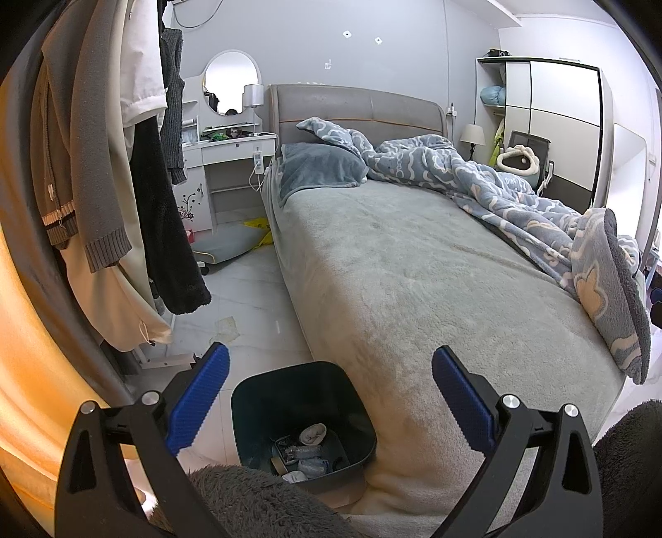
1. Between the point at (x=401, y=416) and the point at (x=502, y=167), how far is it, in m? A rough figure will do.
Roughly 2.14 metres.
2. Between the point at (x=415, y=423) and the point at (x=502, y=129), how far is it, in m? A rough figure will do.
Roughly 3.00 metres.
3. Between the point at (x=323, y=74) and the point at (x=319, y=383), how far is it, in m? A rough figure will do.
Roughly 2.08 metres.
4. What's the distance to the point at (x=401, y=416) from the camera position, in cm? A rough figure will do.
The depth is 27 centimetres.
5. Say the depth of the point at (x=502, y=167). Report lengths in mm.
1585 millimetres or so.
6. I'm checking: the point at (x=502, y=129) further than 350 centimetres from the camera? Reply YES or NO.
NO
